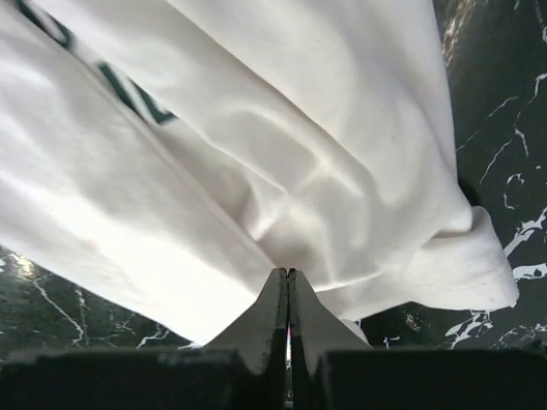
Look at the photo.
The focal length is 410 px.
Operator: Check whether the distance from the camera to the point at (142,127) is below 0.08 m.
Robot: No.
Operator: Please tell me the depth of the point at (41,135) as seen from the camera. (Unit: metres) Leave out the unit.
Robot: 0.169
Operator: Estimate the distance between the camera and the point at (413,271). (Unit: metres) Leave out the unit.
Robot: 0.203
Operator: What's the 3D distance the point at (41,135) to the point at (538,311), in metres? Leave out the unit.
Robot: 0.298
